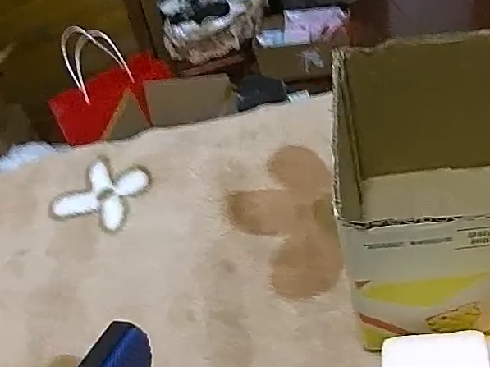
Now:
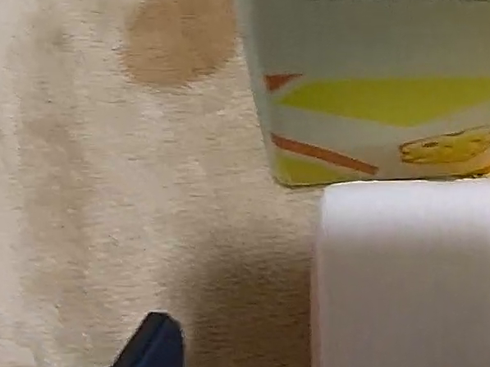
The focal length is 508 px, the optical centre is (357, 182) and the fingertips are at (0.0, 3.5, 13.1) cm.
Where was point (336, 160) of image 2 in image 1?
[393, 329]
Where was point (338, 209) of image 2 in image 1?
[390, 346]
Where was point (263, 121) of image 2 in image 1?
[356, 316]
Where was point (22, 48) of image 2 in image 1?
[202, 269]
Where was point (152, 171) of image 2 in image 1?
[291, 343]
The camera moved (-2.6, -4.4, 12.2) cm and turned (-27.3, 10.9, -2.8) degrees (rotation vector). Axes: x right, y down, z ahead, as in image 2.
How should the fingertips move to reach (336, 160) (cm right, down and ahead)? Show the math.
In image 1: (393, 329)
Lens distortion: too large to triangulate
Depth ~ 13.7 cm
Right of the camera = (x - centre x) * depth / focal length = (336 - 357) * 13.7 / 508 = -0.6 cm
Down from the camera = (y - centre y) * depth / focal length = (160 - 182) * 13.7 / 508 = -0.6 cm
Offset = (right, down, depth) - fingertips = (-0.6, -0.6, 13.7) - (0.0, 3.5, 13.1) = (-0.6, -4.1, 0.6) cm
Is that point where the fingertips would close? no
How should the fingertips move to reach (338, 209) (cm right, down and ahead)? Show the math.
In image 1: (390, 346)
Lens distortion: too large to triangulate
Depth ~ 11.4 cm
Right of the camera = (x - centre x) * depth / focal length = (338 - 357) * 11.4 / 508 = -0.4 cm
Down from the camera = (y - centre y) * depth / focal length = (209 - 182) * 11.4 / 508 = 0.6 cm
Offset = (right, down, depth) - fingertips = (-0.4, 0.6, 11.4) - (0.0, 3.5, 13.1) = (-0.4, -2.9, -1.7) cm
Is that point where the fingertips would close? no
